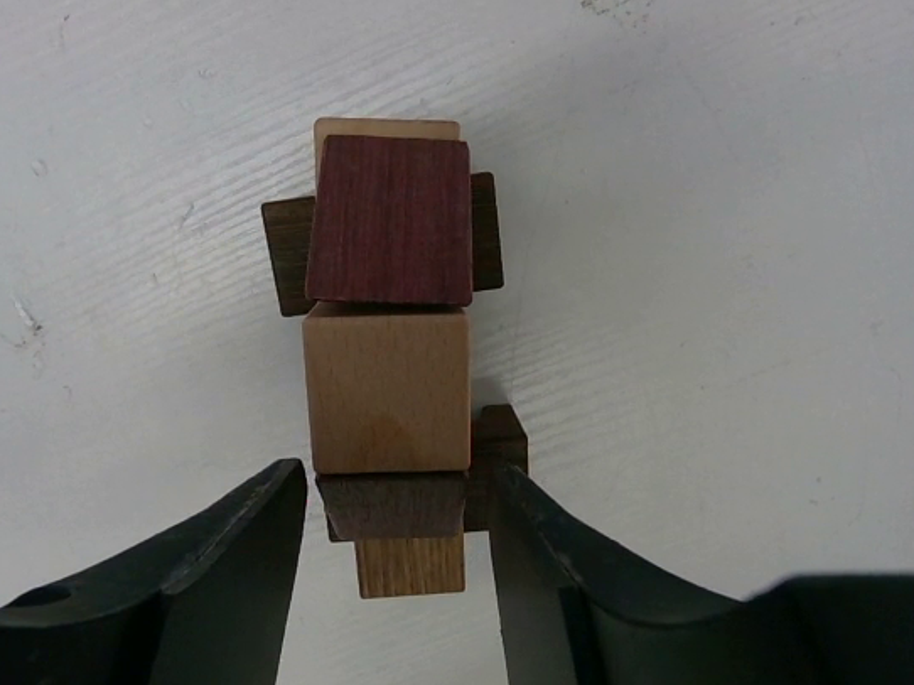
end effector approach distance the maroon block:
0.019 meters
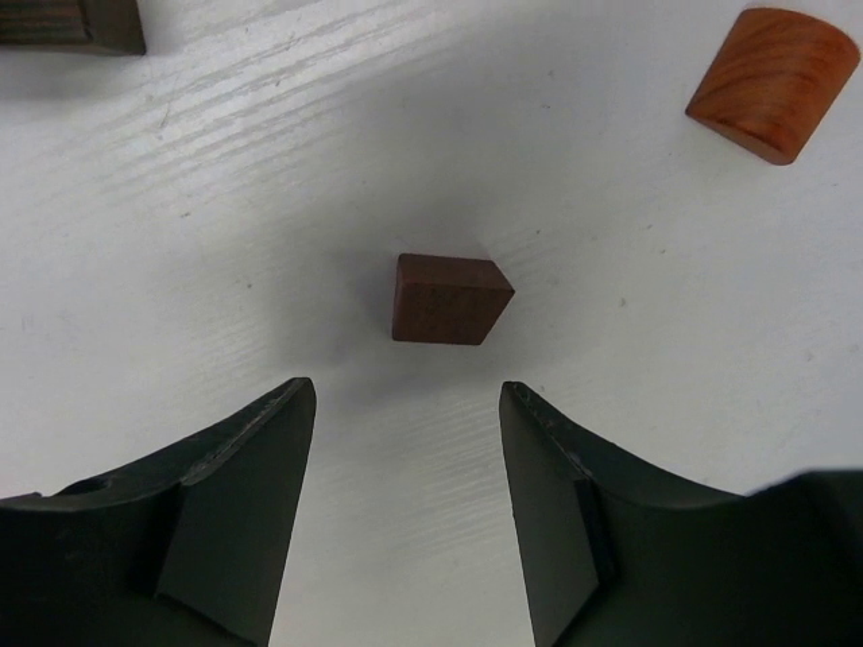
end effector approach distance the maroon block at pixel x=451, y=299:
0.016 meters
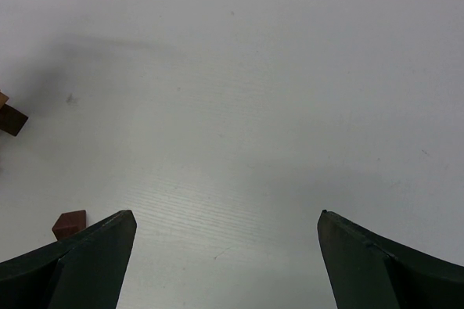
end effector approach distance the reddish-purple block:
0.097 meters
